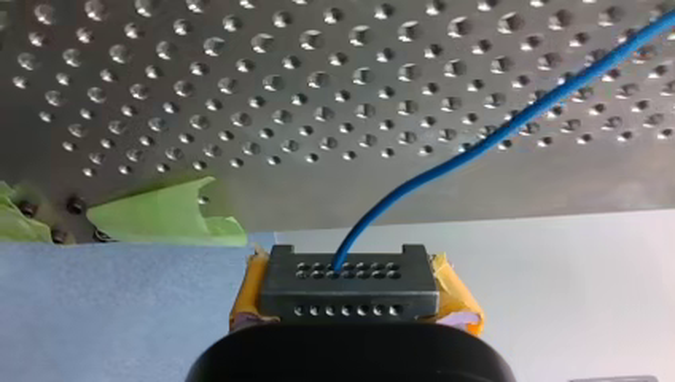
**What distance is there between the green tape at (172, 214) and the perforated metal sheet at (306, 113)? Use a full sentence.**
Measured point to point, the green tape at (172, 214) and the perforated metal sheet at (306, 113) are 0.109 m apart.

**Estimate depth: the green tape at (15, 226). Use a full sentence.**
By my estimate, the green tape at (15, 226) is 0.301 m from the camera.

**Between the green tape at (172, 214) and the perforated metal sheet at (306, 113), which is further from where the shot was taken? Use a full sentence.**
Comparing how far the perforated metal sheet at (306, 113) and the green tape at (172, 214) are from the camera, the farther is the green tape.

